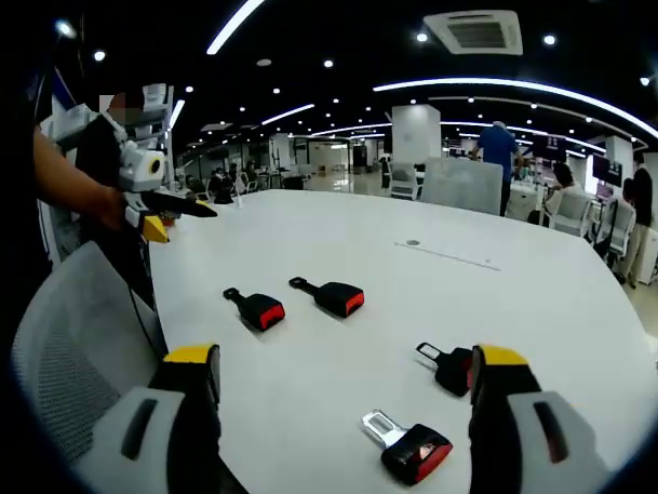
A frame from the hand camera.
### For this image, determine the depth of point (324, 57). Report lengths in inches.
The camera is 112 inches from point (324, 57).

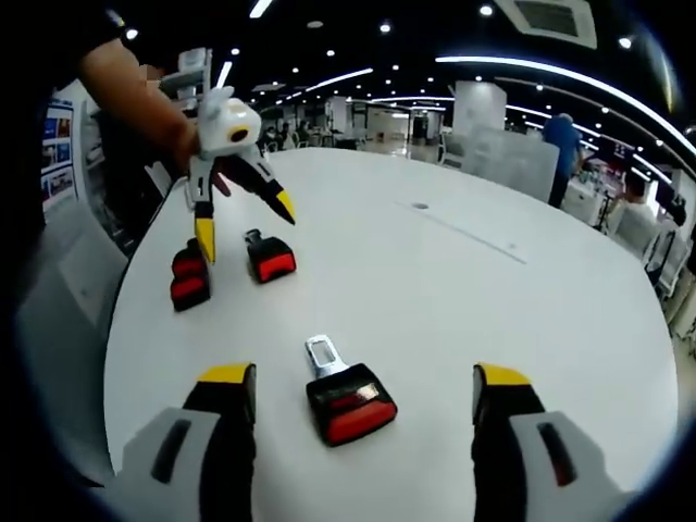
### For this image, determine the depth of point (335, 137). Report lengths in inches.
The camera is 209 inches from point (335, 137).

